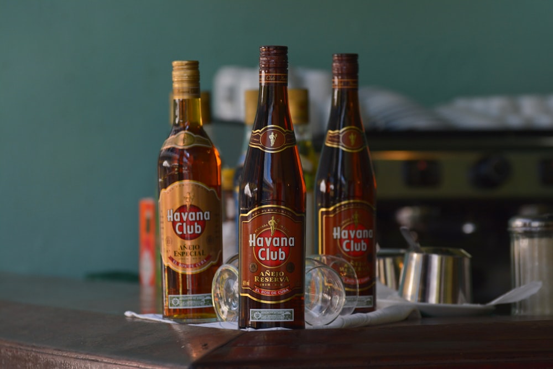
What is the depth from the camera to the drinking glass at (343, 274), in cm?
197.7
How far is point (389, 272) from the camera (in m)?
2.280
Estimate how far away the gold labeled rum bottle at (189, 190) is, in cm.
195.6
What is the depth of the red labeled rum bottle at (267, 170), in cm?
184.9
